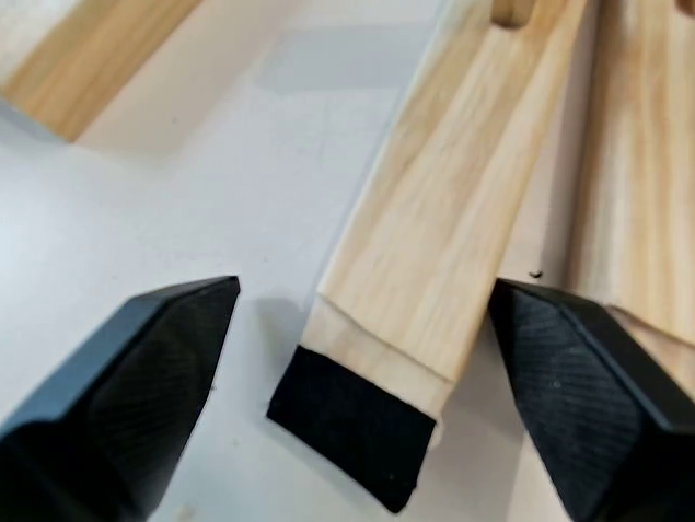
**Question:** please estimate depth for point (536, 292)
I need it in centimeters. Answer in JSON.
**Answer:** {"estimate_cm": 7.5}

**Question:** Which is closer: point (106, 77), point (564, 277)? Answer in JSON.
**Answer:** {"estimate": "point (564, 277)"}

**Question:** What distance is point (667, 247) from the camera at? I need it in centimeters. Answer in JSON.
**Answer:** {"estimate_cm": 8.6}

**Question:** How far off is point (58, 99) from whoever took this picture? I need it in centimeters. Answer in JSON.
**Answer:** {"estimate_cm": 13.4}

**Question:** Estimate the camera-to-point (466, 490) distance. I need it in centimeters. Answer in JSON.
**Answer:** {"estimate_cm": 8.7}

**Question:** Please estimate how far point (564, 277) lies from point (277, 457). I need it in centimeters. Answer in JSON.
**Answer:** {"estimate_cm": 10.4}

